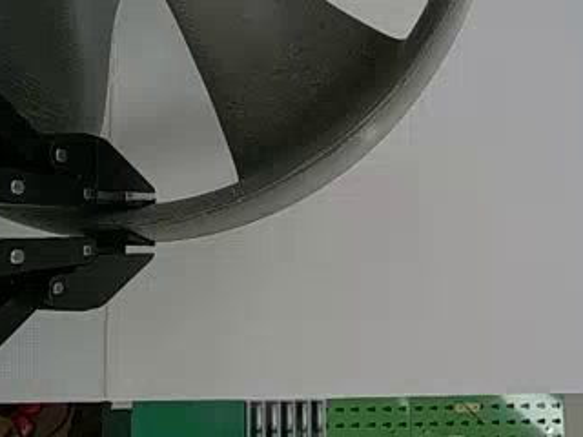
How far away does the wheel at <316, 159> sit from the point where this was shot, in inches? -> 5.3 in
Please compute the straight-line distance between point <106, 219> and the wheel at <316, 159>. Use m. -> 0.078 m
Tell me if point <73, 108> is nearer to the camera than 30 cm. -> yes
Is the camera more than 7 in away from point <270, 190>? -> no
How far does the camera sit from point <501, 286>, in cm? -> 38.3 cm
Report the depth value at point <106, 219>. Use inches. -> 5.6 in
